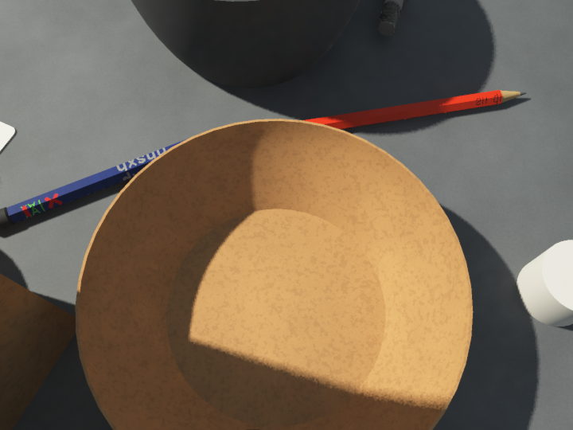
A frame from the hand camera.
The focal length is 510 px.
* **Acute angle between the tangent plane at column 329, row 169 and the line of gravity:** 32°
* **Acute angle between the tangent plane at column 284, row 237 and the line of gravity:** 90°
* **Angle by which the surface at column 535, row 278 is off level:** 90°
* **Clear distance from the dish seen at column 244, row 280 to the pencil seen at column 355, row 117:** 2.7 cm
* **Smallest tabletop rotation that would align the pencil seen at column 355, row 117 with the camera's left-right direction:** 11°
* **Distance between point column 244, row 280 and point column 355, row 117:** 9.5 cm
